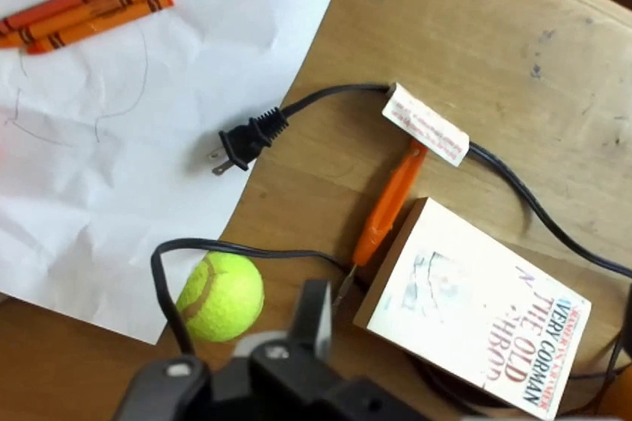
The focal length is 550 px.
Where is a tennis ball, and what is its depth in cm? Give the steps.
Pixel: (221, 294)
Opposite edges: (201, 338), (245, 257)
Apparent size = √((245 − 201)² + (338 − 257)²) = 92 px
Real size ≈ 5.8 cm
Distance from the camera = focal length × real size / apparent size = 550 × 5.8 / 92 = 34.7 cm
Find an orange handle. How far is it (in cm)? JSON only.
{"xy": [391, 201], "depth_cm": 39.2}
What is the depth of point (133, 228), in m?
0.365
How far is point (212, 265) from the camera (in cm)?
34.6
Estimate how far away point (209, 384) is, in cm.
10.7
